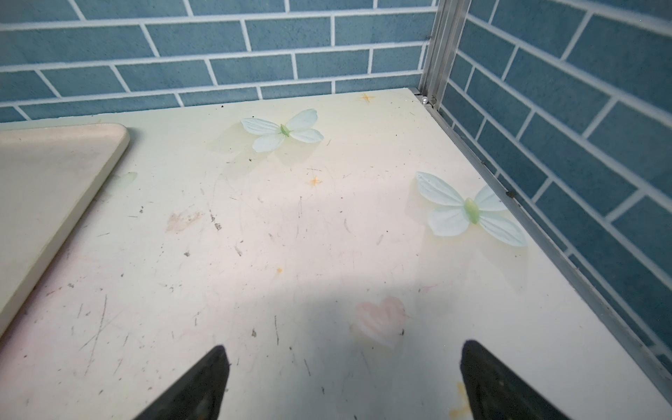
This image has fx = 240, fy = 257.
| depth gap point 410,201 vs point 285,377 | 94 millimetres |
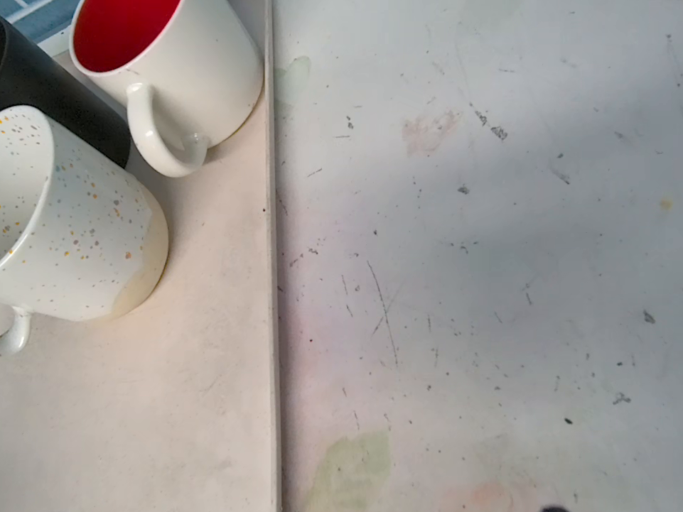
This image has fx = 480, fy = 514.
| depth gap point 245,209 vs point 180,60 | 39 millimetres |
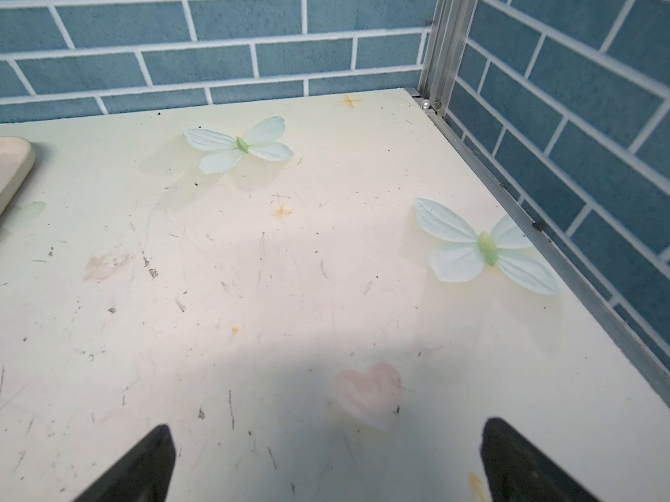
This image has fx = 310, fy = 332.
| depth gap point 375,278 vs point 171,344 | 39 millimetres |
